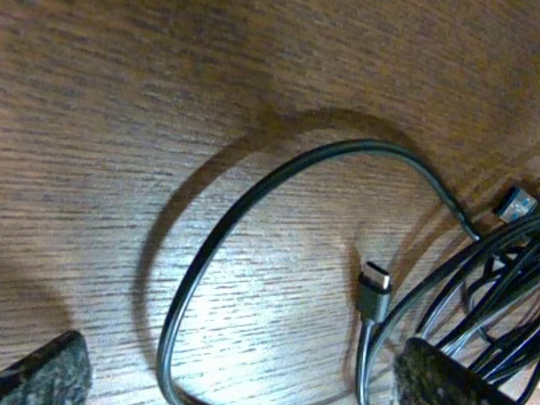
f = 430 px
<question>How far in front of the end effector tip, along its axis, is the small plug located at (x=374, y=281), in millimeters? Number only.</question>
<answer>43</answer>
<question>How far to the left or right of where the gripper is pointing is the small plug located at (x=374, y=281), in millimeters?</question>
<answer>right by 40</answer>
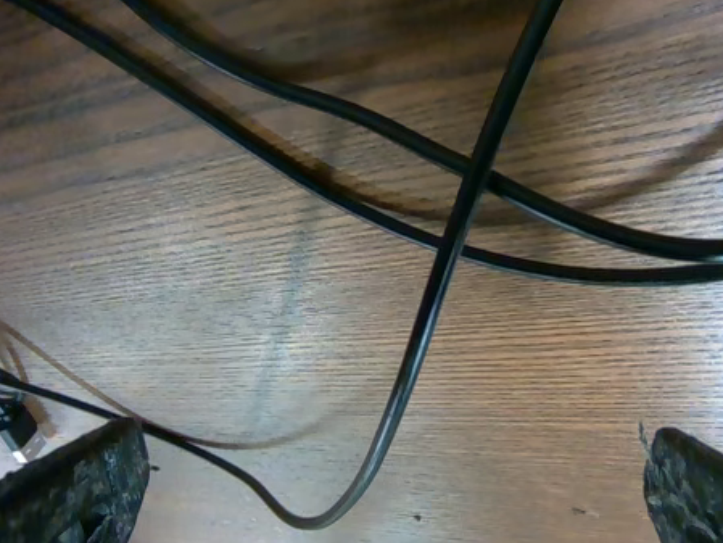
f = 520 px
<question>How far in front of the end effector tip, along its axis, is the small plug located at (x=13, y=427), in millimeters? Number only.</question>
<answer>105</answer>
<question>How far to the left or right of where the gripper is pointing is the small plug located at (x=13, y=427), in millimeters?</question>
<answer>left by 173</answer>
